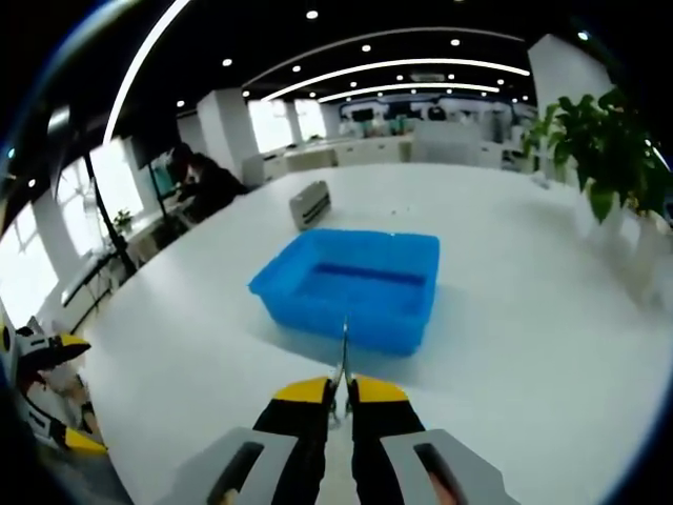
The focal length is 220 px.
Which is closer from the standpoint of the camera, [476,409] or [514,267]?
[476,409]

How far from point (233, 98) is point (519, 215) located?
4.240 metres

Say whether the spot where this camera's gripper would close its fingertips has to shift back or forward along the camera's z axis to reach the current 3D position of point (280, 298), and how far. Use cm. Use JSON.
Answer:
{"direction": "forward", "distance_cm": 7.1}

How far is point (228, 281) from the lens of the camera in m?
0.327

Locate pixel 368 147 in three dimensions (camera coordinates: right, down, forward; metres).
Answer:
(0.323, -1.341, 2.215)

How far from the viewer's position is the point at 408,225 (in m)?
0.368

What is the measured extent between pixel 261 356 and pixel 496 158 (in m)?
2.412

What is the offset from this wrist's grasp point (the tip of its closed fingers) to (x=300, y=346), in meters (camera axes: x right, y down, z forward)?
(-0.042, 0.014, 0.080)

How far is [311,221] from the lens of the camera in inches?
16.76

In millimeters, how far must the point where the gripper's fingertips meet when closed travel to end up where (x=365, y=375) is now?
54

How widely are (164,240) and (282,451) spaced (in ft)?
9.560

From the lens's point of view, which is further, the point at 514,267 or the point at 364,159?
the point at 364,159

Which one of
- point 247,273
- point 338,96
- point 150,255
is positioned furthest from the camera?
point 338,96

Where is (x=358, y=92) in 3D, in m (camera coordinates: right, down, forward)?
(0.474, -4.511, 4.394)

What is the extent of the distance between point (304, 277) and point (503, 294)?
0.247 meters

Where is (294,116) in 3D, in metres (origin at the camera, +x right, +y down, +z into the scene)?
(-1.170, -3.991, 4.794)

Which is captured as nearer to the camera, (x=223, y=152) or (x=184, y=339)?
(x=184, y=339)

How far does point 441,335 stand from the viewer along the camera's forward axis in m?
0.185

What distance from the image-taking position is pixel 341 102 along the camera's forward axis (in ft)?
15.566

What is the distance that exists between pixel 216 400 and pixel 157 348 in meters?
0.154

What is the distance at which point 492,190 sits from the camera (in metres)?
0.468

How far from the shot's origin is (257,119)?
3.948 m

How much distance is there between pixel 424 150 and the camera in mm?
1199

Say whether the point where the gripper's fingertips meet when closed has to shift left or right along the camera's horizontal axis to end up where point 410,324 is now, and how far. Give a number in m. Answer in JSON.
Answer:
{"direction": "right", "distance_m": 0.045}

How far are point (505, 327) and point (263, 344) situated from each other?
0.246m

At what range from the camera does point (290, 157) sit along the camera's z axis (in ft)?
8.915

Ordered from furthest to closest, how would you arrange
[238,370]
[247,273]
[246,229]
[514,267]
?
[246,229] > [247,273] > [514,267] > [238,370]
